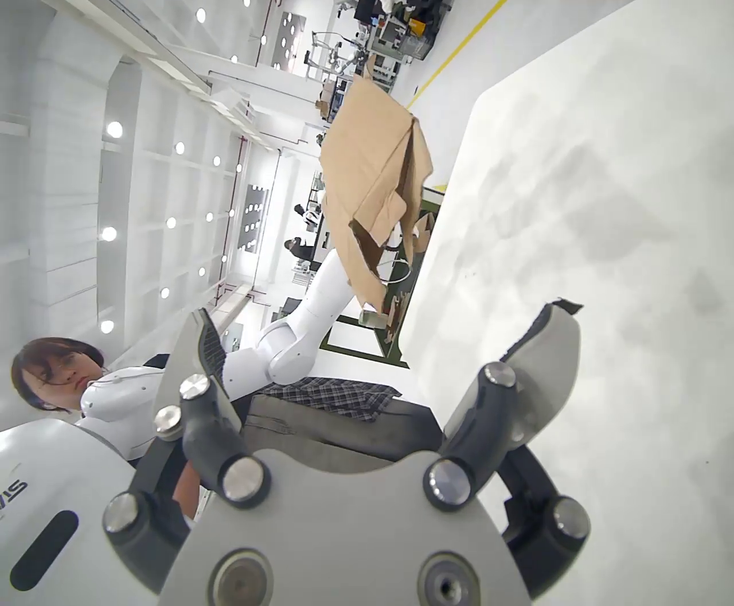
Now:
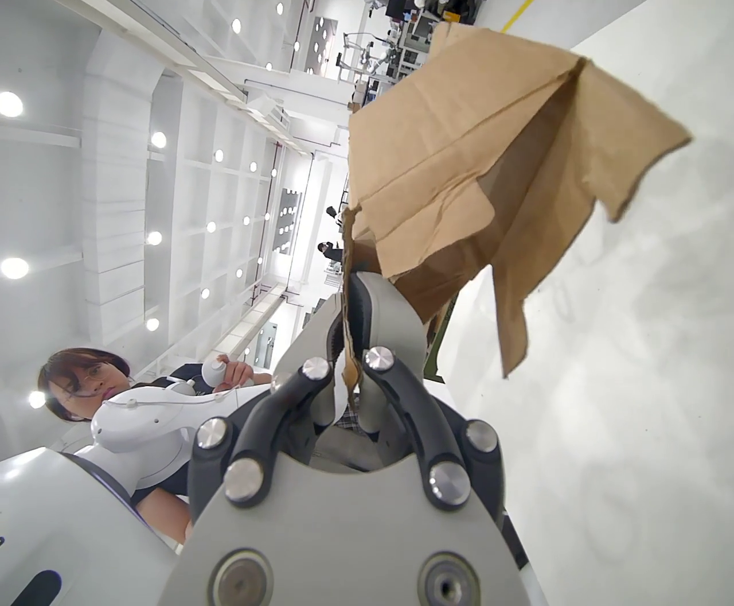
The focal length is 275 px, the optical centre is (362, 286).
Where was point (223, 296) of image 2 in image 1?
[184, 296]
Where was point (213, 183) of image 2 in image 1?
[172, 176]
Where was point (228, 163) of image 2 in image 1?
[190, 157]
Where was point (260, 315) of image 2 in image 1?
[224, 315]
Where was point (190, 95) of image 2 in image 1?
[150, 84]
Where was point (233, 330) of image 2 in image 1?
hidden
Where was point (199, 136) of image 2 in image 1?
[159, 127]
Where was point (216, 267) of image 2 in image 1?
[176, 265]
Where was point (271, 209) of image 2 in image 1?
[236, 205]
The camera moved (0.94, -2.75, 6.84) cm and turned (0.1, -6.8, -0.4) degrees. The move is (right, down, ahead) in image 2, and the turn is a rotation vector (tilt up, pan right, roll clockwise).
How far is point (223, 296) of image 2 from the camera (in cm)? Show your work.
Match in image 1: (184, 296)
Lens distortion: small
Corrected for the turn = (184, 296) rotated by (-0.1, 6.8, 0.4) degrees = (227, 295)
Disparity in x = 227 - 223 = 4 px, too small to triangulate
Estimated depth: about 561.2 cm
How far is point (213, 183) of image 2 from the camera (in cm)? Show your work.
Match in image 1: (172, 176)
Lens distortion: small
Corrected for the turn = (172, 176) rotated by (-0.1, 6.8, 0.4) degrees = (218, 183)
Disparity in x = 218 - 213 = 5 px, too small to triangulate
Estimated depth: about 483.8 cm
